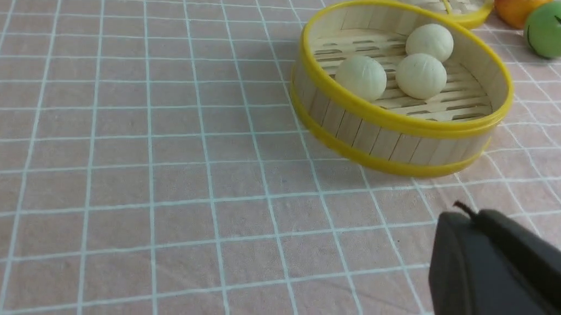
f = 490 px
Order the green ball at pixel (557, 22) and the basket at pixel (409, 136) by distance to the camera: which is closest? It's the basket.
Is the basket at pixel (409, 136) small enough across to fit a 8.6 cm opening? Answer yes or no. no
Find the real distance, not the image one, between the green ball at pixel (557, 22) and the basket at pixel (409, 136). About 364 mm, straight-line.
